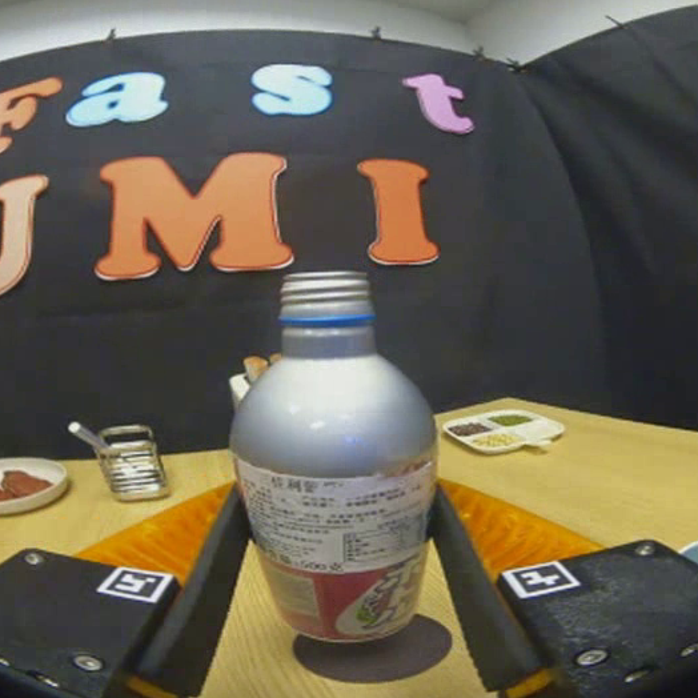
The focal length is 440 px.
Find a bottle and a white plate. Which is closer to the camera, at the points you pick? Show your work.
Bottle: pixel (333, 432), depth ≈ 10.6 cm
White plate: pixel (43, 468), depth ≈ 54.5 cm
Comparison: 10.6 < 54.5
Closer to the camera: bottle
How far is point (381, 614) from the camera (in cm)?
11.7
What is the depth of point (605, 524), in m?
0.308
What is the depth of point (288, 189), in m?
0.806
